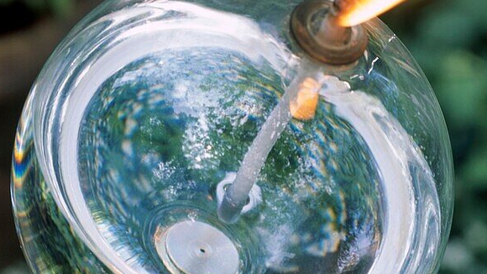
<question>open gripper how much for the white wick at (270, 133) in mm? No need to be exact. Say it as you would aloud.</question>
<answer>five millimetres</answer>
